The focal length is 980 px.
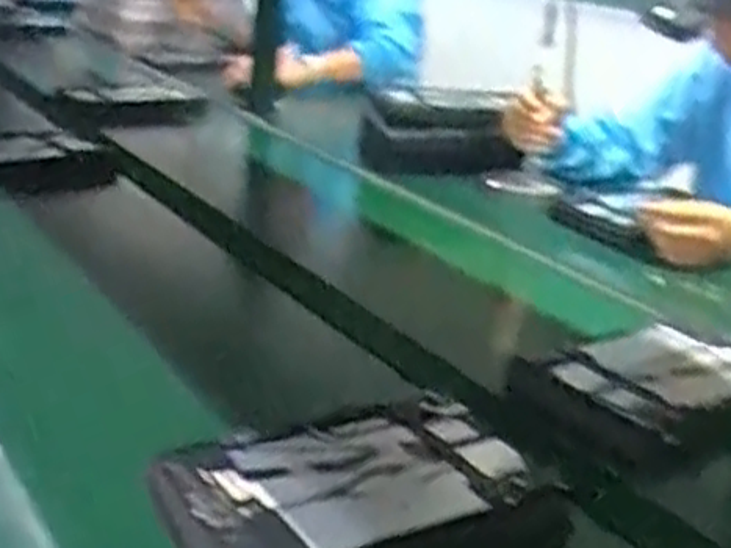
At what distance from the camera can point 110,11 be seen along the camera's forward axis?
2.40 m

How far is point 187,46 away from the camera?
212.6 cm

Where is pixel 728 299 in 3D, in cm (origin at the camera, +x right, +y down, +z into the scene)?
(43.1, 3.1, 115.6)

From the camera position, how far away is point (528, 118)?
1.32 metres

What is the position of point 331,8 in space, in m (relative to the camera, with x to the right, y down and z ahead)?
(-0.078, -0.599, 2.206)

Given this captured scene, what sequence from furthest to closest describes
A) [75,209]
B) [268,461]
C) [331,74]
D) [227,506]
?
[331,74] → [75,209] → [268,461] → [227,506]

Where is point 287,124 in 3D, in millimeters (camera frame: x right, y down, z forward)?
(-148, -282, 1844)

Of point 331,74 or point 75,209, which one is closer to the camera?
point 75,209

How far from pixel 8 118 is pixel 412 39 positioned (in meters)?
1.00

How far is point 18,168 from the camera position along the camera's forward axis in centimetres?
134.9

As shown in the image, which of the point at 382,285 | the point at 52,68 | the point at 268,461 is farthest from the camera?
the point at 52,68

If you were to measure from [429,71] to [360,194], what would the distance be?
125.7 cm

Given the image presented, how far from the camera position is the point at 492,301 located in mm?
1540

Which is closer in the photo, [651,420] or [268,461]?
[268,461]

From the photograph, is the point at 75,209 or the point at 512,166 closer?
the point at 75,209

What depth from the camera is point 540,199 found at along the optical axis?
1.38m

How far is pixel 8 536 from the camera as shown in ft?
1.87

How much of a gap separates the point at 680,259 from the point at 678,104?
0.42 metres

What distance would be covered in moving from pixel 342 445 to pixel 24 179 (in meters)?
0.86

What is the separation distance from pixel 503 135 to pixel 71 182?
0.62 metres

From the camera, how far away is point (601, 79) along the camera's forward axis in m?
1.53

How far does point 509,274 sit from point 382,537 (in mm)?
927

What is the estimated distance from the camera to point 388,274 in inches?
65.08
